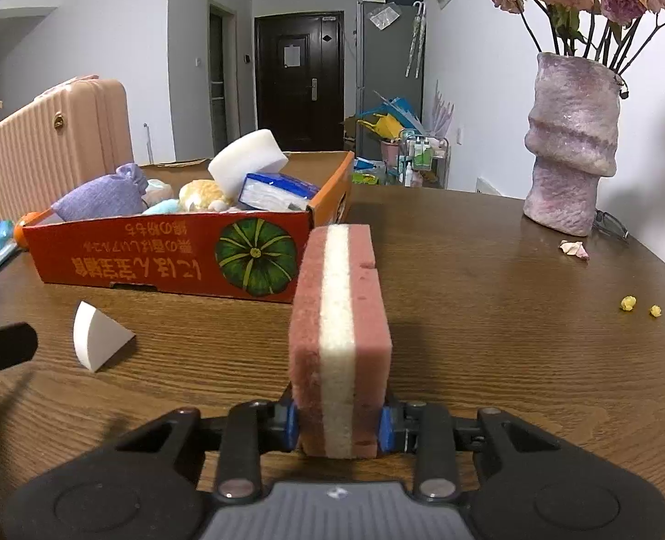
**whats closer to the camera point x=629, y=336 or point x=160, y=48**
Point x=629, y=336.

**Tell me which of the red cardboard box at x=172, y=263 and point x=452, y=77 is more distant from the lens.**
Point x=452, y=77.

**I need to know which is nearer the camera, point x=200, y=352 or point x=490, y=201.**
Point x=200, y=352.

**Point x=296, y=77 farther than point x=410, y=419 by in cm?**
Around 399.0 centimeters.

